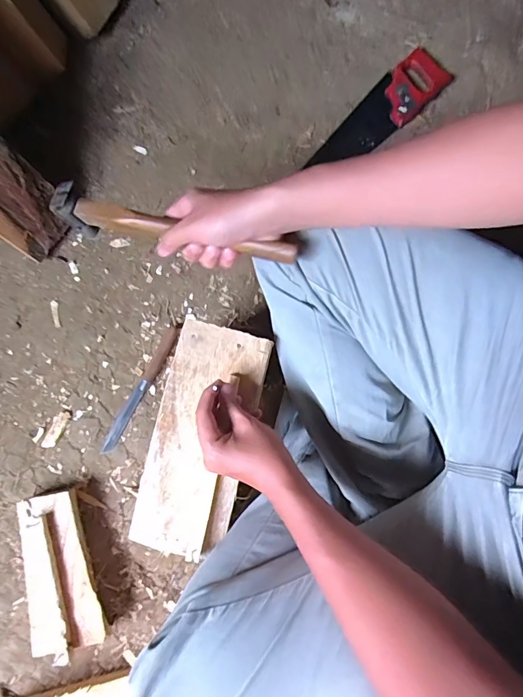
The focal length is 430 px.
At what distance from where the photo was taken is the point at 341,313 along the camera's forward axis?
464 mm

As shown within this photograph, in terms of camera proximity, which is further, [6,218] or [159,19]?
[159,19]

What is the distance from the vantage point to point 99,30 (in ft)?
2.65

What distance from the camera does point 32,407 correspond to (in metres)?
0.66

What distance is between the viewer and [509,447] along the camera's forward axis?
0.39 m

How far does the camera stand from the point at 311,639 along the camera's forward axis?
1.243 ft

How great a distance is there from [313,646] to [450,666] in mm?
125

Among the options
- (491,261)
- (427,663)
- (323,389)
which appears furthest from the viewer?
(323,389)

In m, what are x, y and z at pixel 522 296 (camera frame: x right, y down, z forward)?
(0.256, -0.051, 0.418)

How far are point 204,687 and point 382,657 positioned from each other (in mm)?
163

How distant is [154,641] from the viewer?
1.299ft

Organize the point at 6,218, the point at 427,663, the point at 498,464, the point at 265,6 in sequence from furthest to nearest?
the point at 265,6 → the point at 6,218 → the point at 498,464 → the point at 427,663

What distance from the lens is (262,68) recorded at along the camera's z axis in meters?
0.78

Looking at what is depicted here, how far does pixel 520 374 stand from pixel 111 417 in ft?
1.75

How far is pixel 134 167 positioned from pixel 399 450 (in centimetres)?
64.0

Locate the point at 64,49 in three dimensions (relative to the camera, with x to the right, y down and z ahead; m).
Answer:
(-0.353, -0.535, 0.762)

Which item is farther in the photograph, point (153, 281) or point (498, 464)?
point (153, 281)

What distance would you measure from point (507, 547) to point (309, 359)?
0.849ft

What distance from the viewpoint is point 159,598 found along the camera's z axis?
23.49 inches

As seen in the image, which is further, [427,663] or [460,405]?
[460,405]

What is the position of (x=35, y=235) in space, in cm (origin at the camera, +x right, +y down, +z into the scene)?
(-35.9, -17.9, 67.7)

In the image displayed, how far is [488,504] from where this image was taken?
1.265 ft

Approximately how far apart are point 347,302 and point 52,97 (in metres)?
0.65
